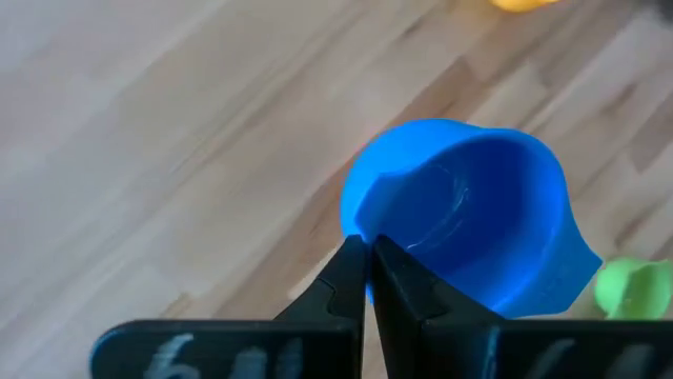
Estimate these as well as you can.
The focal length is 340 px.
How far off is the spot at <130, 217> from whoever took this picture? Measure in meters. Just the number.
0.224
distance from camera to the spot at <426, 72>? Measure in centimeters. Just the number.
26.6
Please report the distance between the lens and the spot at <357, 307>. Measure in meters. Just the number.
0.063
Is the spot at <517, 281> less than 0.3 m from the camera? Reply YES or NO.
YES.
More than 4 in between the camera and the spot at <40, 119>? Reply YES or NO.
YES.
